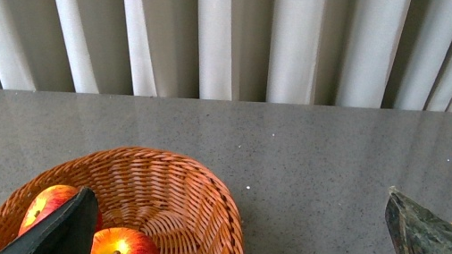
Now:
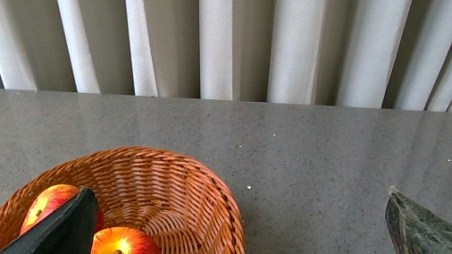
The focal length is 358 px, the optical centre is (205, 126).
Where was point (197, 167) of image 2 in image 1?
[196, 167]
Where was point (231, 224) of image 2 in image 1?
[230, 224]
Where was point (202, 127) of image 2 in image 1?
[201, 127]
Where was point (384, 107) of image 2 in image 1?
[383, 107]
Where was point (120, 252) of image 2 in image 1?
[118, 253]
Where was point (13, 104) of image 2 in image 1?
[12, 104]
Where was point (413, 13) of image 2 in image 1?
[412, 13]
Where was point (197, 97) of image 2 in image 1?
[196, 97]
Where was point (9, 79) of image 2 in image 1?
[7, 79]
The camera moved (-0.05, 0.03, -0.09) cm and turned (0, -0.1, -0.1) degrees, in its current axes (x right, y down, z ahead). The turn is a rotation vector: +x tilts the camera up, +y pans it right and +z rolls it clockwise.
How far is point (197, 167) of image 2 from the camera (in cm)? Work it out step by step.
Same point in image 1: (196, 167)
Lens distortion: small
With the camera's turn undone = (196, 167) rotated by (0, 0.1, 0.1) degrees = (197, 167)
Shift in x = 197 - 197 = 0 px, too small to triangulate
Depth by eye ≈ 39.0 cm
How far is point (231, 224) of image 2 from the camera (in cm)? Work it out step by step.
Same point in image 1: (230, 224)
Lens distortion: small
With the camera's turn undone = (230, 224) rotated by (0, 0.1, 0.1) degrees = (230, 224)
Shift in x = 230 - 231 = -1 px, too small to triangulate
Depth by eye ≈ 32.1 cm
